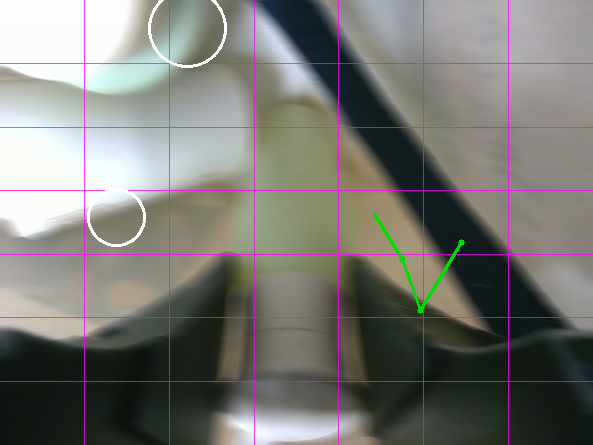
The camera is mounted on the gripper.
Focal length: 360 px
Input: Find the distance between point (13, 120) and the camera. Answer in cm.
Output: approx. 13 cm
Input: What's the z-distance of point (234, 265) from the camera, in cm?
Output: approx. 14 cm
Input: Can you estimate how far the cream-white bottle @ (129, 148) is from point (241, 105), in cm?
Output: approx. 6 cm
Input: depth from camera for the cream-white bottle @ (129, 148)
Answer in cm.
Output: approx. 16 cm
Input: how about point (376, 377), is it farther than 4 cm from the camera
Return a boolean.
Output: true
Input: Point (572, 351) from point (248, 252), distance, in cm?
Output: approx. 12 cm
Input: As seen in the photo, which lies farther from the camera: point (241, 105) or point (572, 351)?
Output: point (241, 105)
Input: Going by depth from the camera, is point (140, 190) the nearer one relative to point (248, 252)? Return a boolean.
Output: false
